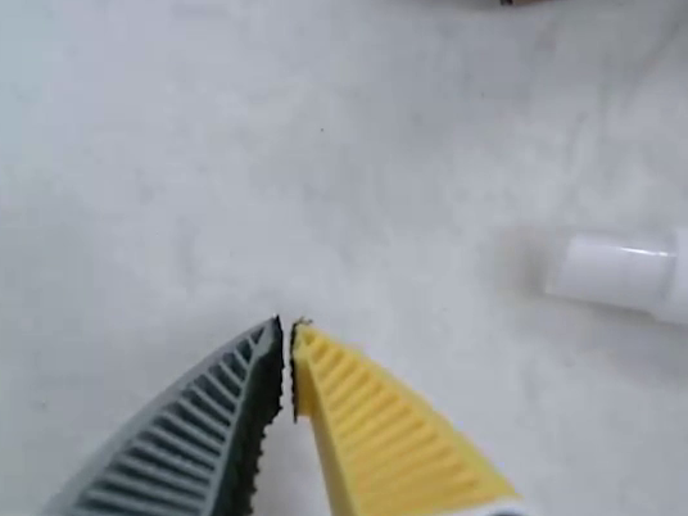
> Depth comparison between pixel (487, 475) and pixel (238, 289): which is farther? Use a full sentence.
Measured from the camera, the farther of pixel (487, 475) and pixel (238, 289) is pixel (238, 289).
> How much distance separates the camera from pixel (609, 84)? Use a full sentence.
From where the picture was taken, pixel (609, 84) is about 18.5 centimeters away.
> Range to pixel (614, 3)? Use a full sentence.
The camera is separated from pixel (614, 3) by 19.0 centimeters.
